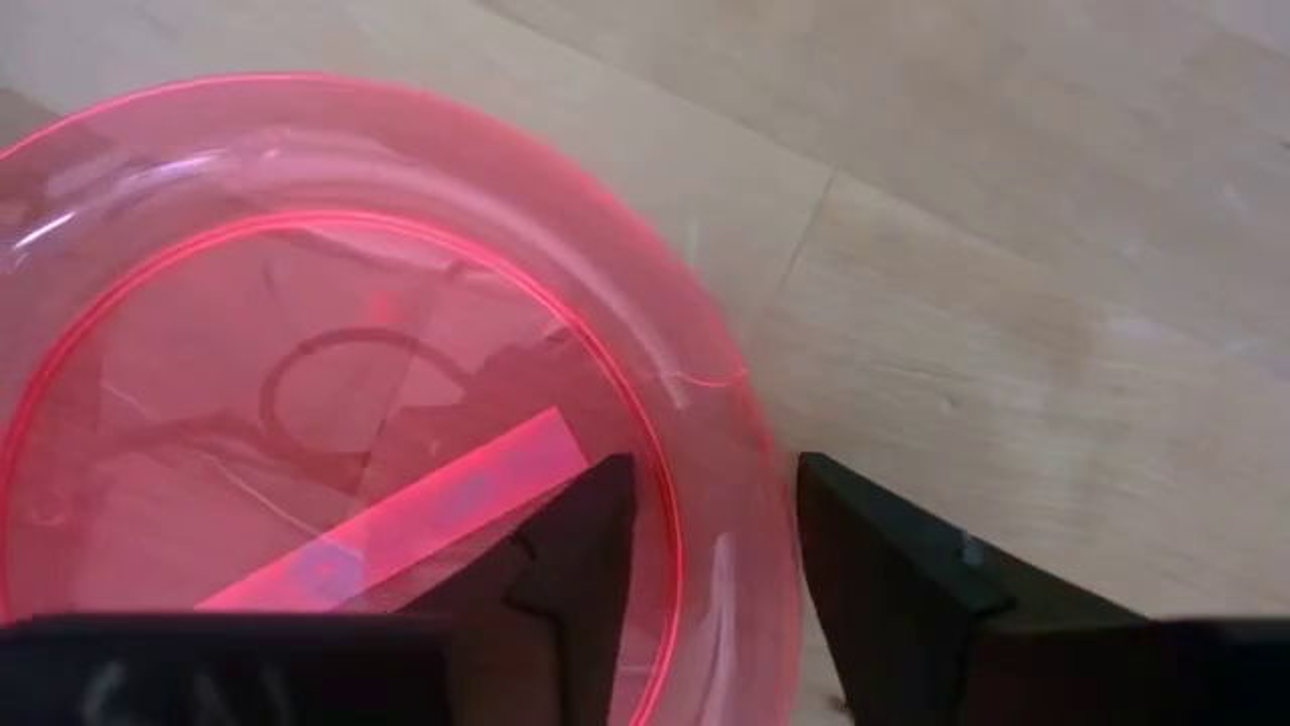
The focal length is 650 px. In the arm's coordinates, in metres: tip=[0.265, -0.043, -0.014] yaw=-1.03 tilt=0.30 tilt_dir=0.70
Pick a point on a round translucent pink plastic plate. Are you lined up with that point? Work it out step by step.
Round translucent pink plastic plate: at (303, 384)
Going straight down, the gripper lands at: (710, 478)
Error right in the image ≈ -0.066 m
Error up in the image ≈ 0.016 m
Image right, in the arm's axes = (cos(yaw), sin(yaw)) = (cos(-1.03), sin(-1.03)) = (0.515, -0.857)
Image up, in the arm's axes = (-sin(yaw), cos(yaw)) = (0.857, 0.515)
Move = error right × image right + error up × image up = -0.066 × (0.515, -0.857) + 0.016 × (0.857, 0.515) = (-0.020, 0.065) m
Target = tip + move = (0.265, -0.043) + (-0.020, 0.065) = (0.245, 0.022) m
Distance to move = √((-0.020)² + 0.065²) = 0.068 m
Lined up (within 0.02 m)? 0.068 ≥ 0.02, so no
